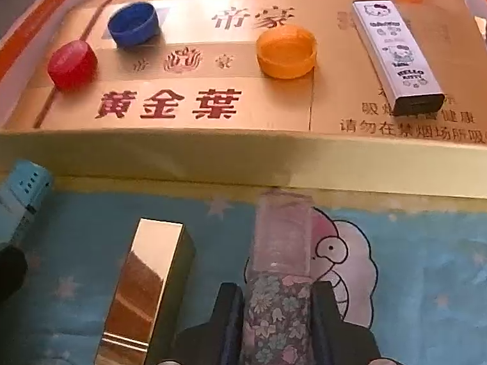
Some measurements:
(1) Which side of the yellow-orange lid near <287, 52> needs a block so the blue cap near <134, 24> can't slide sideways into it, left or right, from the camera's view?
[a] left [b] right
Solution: a
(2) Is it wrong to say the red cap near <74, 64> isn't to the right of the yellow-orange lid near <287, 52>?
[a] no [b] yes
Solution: a
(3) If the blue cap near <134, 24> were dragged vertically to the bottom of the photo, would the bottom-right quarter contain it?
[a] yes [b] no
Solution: b
